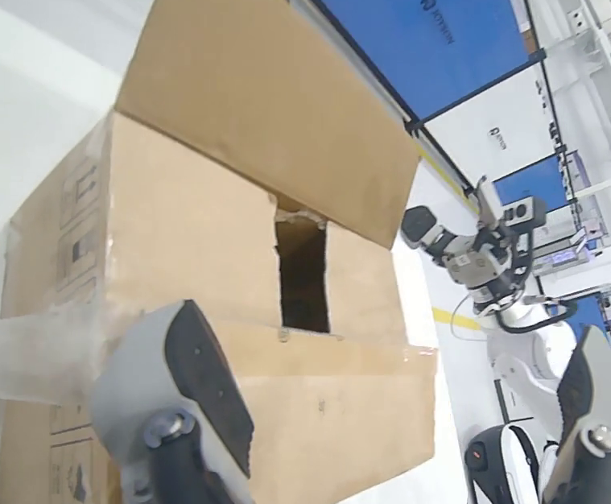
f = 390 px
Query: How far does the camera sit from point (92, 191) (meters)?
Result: around 0.234 meters
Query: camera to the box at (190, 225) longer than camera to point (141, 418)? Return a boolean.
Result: true
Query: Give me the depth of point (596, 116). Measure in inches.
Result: around 193.3 inches
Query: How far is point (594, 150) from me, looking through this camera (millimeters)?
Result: around 4930 millimeters
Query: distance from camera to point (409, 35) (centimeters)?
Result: around 250.2 centimeters
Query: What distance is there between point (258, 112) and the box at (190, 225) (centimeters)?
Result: around 9.9 centimeters
